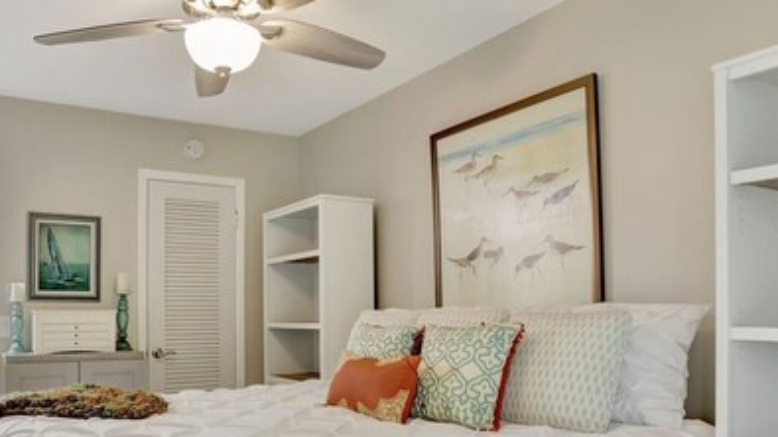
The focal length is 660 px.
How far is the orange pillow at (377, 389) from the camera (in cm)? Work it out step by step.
Opposite edges: (327, 390), (417, 390)
Real span ≈ 33.3 cm
Span in pixels = 417 - 327 = 90 px
Depth = focal length · real span / span in pixels = 660 · 33.3 / 90 = 244.2 cm
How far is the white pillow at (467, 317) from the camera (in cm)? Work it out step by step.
Opposite edges: (417, 316), (508, 316)
Real span ≈ 38.8 cm
Span in pixels = 508 - 417 = 91 px
Depth = focal length · real span / span in pixels = 660 · 38.8 / 91 = 281.4 cm
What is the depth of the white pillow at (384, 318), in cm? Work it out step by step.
Opposite edges: (357, 317), (418, 315)
Real span ≈ 29.6 cm
Span in pixels = √((418 - 357)² + (317 - 315)²) = 61 px
Depth = focal length · real span / span in pixels = 660 · 29.6 / 61 = 320.3 cm
